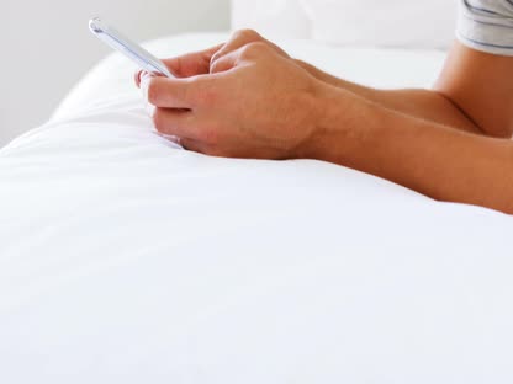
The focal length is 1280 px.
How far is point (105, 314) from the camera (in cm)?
85.6
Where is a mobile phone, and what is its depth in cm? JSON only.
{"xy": [128, 48], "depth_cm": 114.3}
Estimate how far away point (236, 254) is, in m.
0.910
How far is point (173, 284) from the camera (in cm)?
87.9
